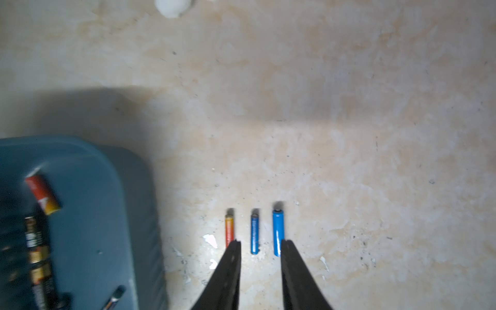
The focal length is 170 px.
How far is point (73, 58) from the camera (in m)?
0.198
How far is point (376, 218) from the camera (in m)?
0.221
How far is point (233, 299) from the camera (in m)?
0.073
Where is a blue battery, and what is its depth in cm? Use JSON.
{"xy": [255, 232], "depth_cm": 20.5}
